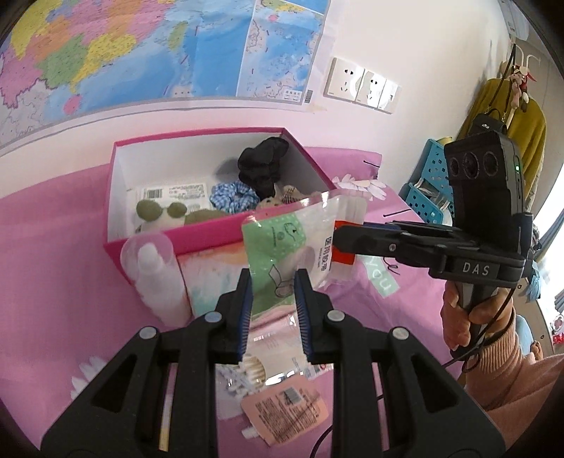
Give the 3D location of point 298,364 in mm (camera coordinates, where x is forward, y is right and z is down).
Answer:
(184, 24, 140)

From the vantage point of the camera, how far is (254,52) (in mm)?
260

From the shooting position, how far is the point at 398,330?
0.195ft

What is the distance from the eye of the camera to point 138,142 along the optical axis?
0.801 ft

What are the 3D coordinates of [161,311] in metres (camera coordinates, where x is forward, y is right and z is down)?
(0.155, -0.095, 0.074)

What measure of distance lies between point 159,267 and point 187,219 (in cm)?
8.7

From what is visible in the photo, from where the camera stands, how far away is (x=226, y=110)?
0.314m

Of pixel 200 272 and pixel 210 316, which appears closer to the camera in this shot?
pixel 210 316

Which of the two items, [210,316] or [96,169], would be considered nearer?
[210,316]

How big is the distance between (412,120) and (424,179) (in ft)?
1.034

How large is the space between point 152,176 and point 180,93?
13.5 centimetres

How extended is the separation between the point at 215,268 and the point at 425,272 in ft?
1.215

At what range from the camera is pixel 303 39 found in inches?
10.45

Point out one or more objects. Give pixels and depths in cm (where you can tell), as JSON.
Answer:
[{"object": "blue checked scrunchie", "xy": [231, 197], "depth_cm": 31.4}, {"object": "blue basket", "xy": [428, 187], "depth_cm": 70.8}, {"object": "pink box", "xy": [197, 236], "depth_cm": 18.4}, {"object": "white spray bottle", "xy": [159, 278], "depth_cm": 14.0}, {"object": "black scrunchie", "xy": [263, 166], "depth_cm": 30.9}, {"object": "pink sachet", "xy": [289, 412]}]

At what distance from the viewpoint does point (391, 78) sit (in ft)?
1.218

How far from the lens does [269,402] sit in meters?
0.152

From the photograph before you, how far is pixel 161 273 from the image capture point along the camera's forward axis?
143 millimetres
